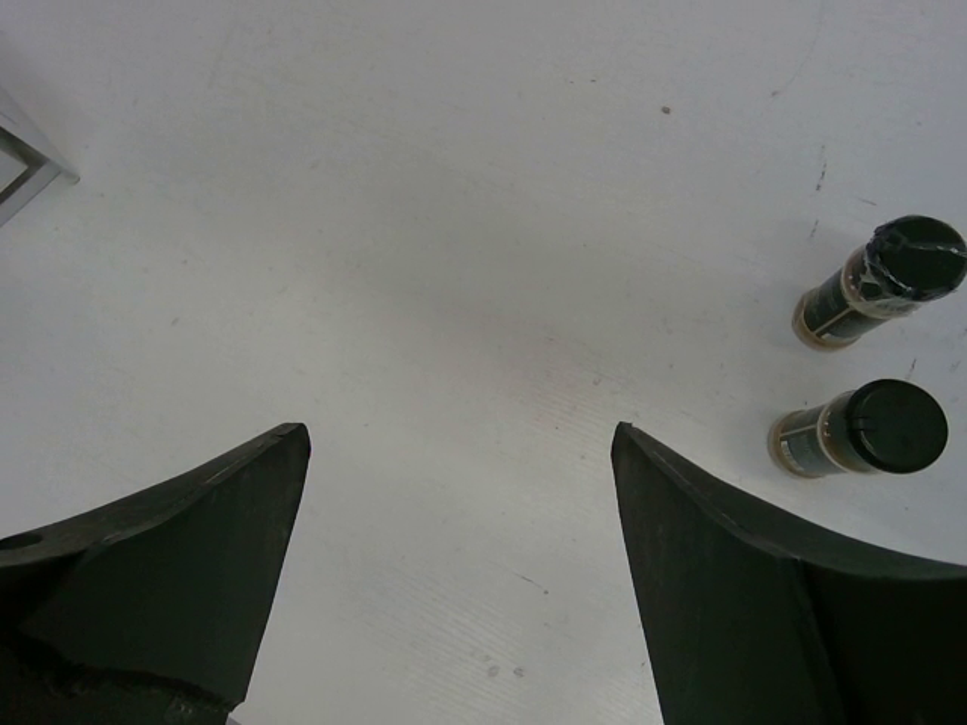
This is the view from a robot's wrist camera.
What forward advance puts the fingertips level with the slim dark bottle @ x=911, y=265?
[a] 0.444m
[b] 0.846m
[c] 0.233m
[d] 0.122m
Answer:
d
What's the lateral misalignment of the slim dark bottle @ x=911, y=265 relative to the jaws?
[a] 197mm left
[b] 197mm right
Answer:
b
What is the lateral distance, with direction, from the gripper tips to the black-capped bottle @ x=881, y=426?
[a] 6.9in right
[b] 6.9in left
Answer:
a
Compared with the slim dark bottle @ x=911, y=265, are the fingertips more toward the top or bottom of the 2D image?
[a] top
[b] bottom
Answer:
b
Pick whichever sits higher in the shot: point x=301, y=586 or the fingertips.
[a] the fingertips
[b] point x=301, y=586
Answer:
a
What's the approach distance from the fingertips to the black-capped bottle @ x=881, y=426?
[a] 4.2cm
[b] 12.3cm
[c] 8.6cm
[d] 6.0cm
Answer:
d
